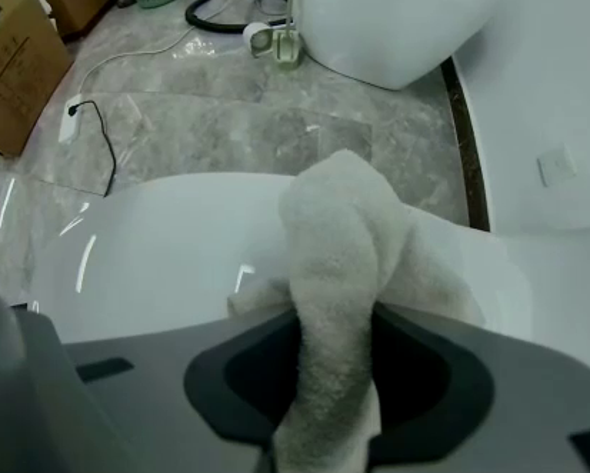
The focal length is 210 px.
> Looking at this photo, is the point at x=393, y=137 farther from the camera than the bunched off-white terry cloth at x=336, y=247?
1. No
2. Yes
2.
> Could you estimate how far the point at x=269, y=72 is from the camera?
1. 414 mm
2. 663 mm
2.
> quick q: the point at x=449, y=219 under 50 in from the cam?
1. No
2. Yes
2.
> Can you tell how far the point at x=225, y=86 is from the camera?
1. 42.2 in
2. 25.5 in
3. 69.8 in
2.
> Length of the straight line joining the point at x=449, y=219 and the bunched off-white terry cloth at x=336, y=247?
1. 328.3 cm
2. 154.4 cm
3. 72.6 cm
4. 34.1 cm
3.
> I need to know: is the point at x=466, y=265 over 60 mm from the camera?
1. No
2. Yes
2.
